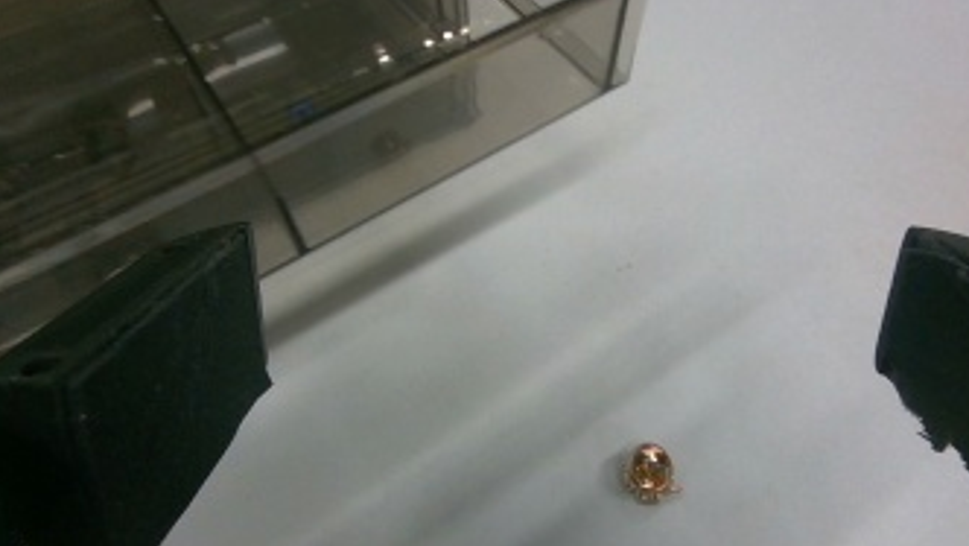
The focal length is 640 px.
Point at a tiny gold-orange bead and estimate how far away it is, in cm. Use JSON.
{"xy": [652, 471], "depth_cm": 15.7}
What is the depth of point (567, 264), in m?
0.20
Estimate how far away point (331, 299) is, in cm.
18.9
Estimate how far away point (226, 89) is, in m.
0.16
